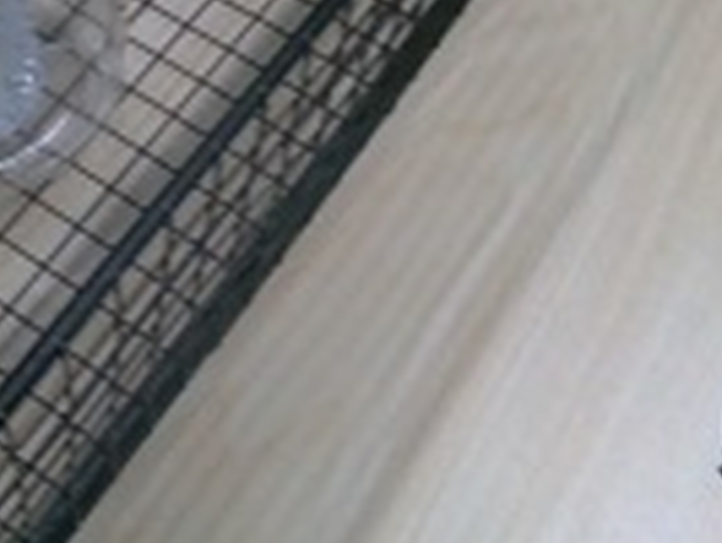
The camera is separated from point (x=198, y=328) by 0.271 m.
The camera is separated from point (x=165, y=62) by 0.306 m.
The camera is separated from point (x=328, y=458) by 0.271 m.
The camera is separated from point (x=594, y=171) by 0.318 m.
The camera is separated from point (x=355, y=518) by 0.267 m.
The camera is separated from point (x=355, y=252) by 0.295 m.
